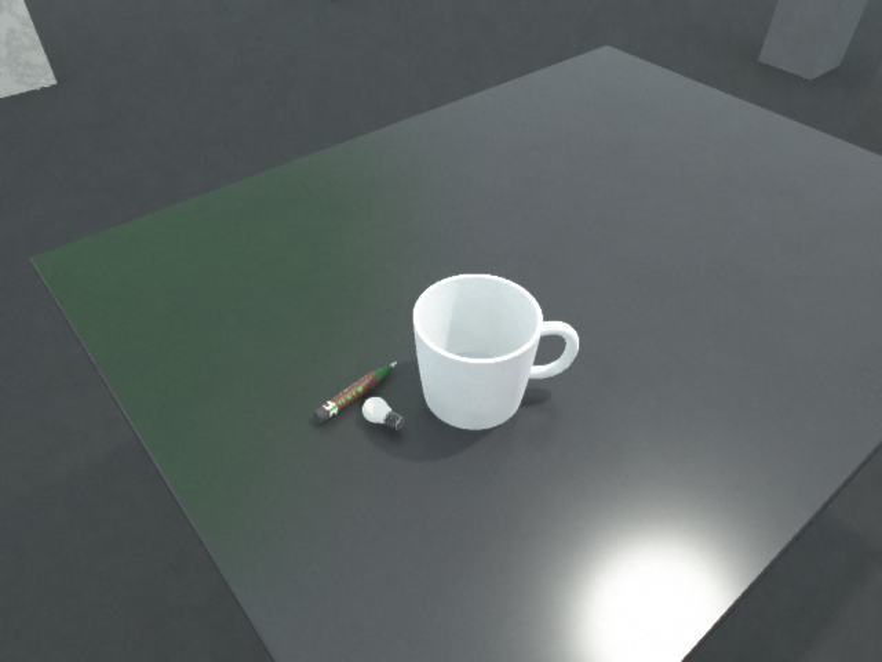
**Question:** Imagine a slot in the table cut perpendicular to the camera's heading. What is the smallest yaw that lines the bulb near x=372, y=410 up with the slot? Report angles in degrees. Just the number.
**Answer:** 34

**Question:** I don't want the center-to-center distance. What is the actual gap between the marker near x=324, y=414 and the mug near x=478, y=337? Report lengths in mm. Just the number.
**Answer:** 27

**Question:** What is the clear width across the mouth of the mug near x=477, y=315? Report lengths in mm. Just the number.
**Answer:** 90

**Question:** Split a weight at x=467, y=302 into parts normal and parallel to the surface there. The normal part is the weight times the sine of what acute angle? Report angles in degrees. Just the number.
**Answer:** 4

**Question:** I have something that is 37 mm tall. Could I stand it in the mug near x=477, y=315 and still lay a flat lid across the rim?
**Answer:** yes

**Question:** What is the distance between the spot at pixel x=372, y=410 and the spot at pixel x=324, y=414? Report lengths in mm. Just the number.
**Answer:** 39

